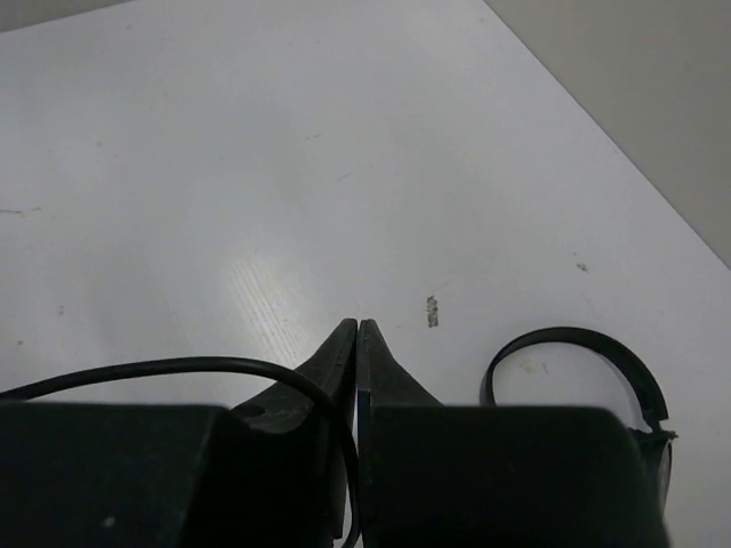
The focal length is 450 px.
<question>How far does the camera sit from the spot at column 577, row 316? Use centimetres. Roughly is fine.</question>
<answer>I'd say 43 cm.</answer>
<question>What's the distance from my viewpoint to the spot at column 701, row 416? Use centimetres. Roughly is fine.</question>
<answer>I'd estimate 40 cm.</answer>
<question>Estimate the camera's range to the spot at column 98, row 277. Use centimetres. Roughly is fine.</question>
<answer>The depth is 41 cm.</answer>
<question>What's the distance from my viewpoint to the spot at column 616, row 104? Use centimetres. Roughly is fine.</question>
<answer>Estimated at 50 cm.</answer>
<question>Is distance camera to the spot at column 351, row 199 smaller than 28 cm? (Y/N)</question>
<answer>N</answer>
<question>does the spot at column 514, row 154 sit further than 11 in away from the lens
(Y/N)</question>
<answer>Y</answer>
